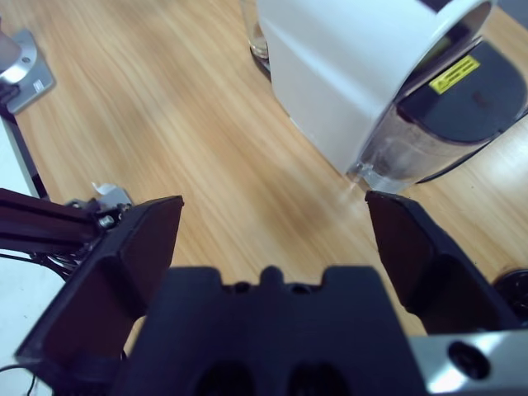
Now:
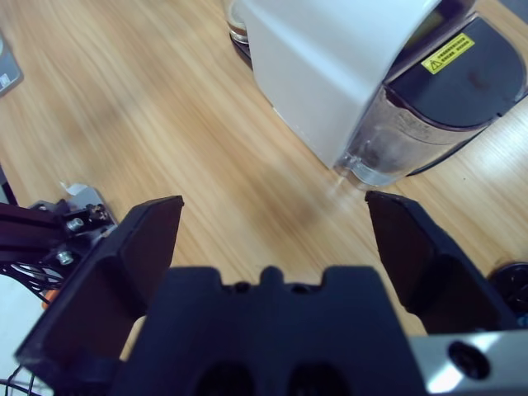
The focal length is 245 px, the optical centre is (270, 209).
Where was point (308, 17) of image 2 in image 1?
[326, 40]
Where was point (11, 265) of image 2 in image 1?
[48, 256]
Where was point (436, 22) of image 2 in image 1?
[444, 45]
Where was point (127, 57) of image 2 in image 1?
[154, 67]
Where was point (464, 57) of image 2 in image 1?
[469, 78]
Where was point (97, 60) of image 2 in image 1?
[126, 69]
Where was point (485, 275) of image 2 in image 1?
[489, 280]
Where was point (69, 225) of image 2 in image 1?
[101, 222]
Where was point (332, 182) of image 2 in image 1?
[343, 187]
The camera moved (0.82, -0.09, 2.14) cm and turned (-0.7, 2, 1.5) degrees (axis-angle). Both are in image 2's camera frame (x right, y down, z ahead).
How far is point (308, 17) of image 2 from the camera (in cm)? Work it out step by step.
Match in image 1: (326, 40)
Lens distortion: small
Without the rotation = (326, 40) rotated by (0.7, -2, -1.5) degrees = (313, 35)
Disparity in y = 35 - 17 = 18 px
Pixels from centre = 35 - 209 = -174 px
Depth = (focal length * move down - pixels from centre * move ahead) / disparity = (245 * (-0.09) - (-174) * 2.14) / 18 = (-22.05 - (-372.36)) / 18 = 350.31 / 18 = 19.5 cm
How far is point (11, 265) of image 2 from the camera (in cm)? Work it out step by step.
Match in image 1: (48, 256)
Lens distortion: too large to triangulate
Estimated depth: about 25.2 cm
